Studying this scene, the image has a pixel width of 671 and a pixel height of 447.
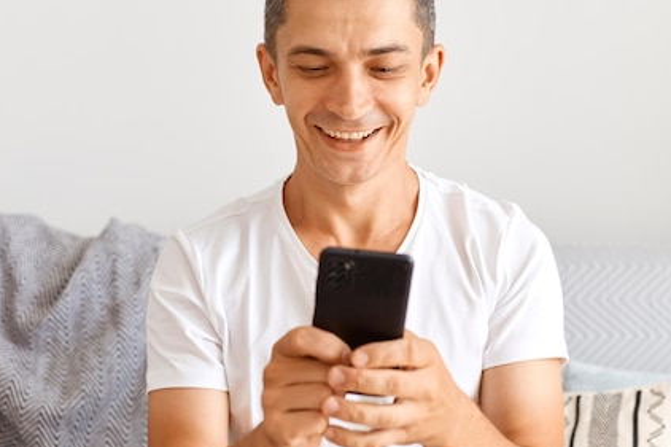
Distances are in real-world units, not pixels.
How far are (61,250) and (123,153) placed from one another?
1.01ft

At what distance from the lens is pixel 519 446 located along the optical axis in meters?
1.37

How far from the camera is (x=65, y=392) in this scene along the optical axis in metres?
2.12

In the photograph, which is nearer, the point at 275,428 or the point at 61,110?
the point at 275,428

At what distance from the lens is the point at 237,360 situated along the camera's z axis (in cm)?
145

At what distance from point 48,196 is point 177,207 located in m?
0.25

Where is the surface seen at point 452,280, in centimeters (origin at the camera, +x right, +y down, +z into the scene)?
(13, 6, 147)

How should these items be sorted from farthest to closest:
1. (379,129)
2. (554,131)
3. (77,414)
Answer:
(554,131)
(77,414)
(379,129)

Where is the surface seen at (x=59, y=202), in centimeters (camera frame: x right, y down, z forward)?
(-54, -4, 258)

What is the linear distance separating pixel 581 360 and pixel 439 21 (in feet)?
2.25

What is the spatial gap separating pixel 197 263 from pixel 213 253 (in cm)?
2

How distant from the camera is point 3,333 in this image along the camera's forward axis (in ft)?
7.19

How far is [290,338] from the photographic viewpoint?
3.80ft

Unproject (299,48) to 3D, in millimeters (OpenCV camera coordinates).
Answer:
(-37, -181, 1373)

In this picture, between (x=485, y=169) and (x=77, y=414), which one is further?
(x=485, y=169)

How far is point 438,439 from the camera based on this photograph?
1.22 meters

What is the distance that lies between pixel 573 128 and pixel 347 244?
1078mm

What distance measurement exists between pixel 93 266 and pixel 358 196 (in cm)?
90

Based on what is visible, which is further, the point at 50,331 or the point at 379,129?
the point at 50,331

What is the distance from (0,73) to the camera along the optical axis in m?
2.54

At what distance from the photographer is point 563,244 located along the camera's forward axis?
7.87 feet

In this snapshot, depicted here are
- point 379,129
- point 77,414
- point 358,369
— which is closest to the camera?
point 358,369

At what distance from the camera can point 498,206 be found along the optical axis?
153cm
